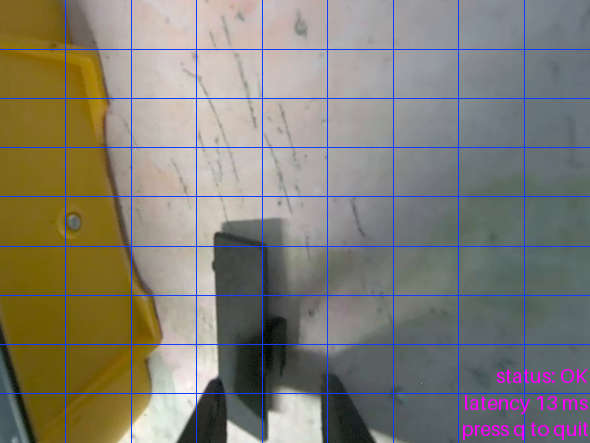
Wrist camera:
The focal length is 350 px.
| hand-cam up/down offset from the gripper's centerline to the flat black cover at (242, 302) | Up: 20 millimeters |
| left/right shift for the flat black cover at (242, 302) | Left: 7 millimeters |
